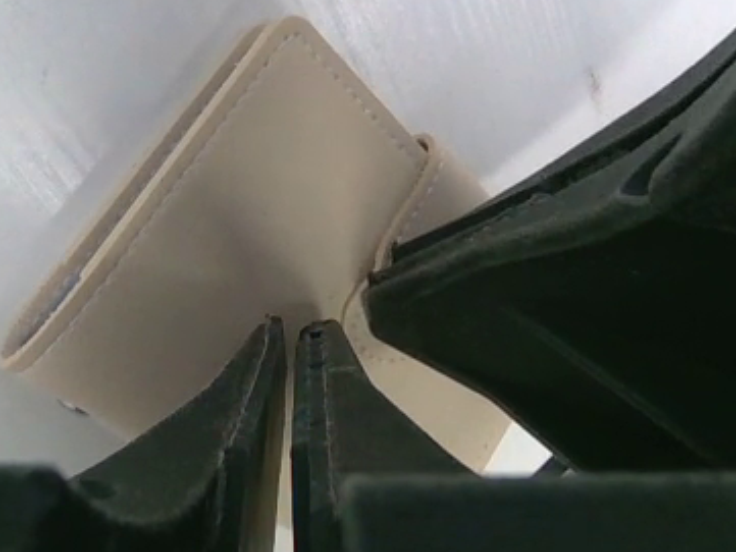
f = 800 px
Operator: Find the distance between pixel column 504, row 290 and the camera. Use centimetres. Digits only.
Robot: 12.4
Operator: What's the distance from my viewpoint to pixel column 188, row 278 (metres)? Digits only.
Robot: 0.136
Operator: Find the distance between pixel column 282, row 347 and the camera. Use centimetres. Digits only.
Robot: 14.4
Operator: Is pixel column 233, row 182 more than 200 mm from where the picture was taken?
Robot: no
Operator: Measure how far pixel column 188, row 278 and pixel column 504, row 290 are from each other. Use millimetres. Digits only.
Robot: 53
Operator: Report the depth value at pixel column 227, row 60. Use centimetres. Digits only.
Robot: 14.2
